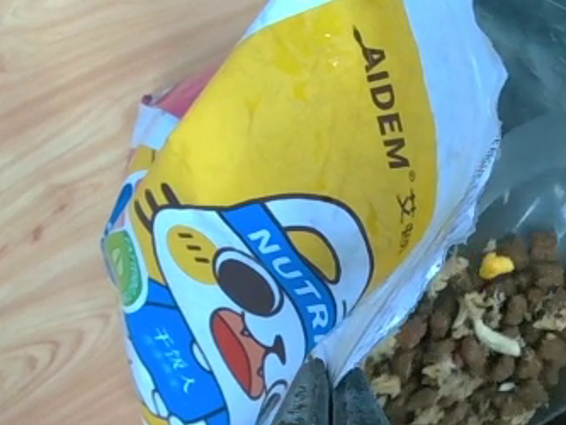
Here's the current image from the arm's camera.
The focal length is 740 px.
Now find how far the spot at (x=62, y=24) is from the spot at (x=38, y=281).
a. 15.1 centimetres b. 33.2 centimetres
a. 15.1 centimetres
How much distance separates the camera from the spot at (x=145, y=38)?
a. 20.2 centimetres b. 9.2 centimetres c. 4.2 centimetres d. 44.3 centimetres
d. 44.3 centimetres
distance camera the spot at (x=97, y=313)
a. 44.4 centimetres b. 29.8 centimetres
a. 44.4 centimetres
